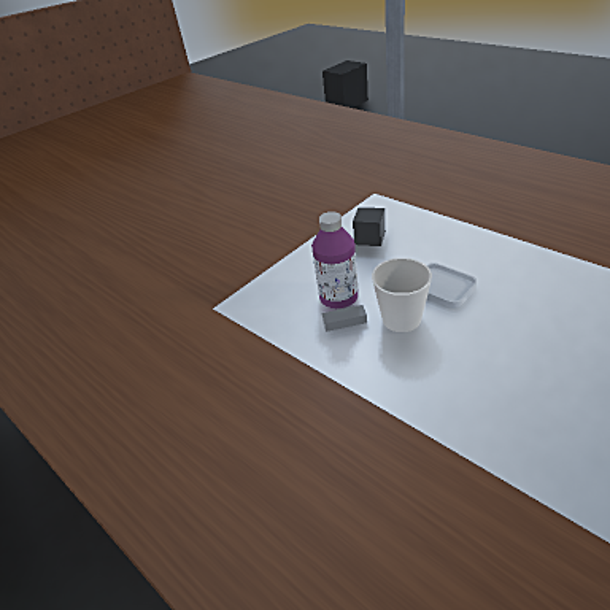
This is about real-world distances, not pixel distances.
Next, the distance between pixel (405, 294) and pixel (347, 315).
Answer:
4in.
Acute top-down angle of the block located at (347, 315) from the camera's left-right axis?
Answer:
9 deg.
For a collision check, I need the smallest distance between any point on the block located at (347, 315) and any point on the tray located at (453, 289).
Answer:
3in.
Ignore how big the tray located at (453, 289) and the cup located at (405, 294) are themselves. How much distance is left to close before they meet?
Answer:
1in.
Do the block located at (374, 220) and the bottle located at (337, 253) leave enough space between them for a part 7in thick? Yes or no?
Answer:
No.
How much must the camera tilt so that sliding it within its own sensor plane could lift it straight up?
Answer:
41 deg.
